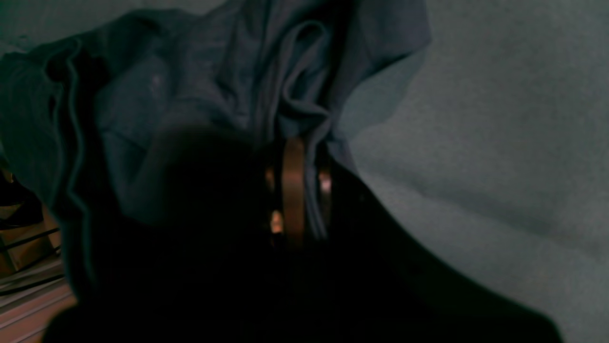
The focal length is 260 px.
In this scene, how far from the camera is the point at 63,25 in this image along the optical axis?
0.701 feet

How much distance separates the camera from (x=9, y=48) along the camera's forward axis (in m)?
0.259

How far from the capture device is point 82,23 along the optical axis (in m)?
0.201
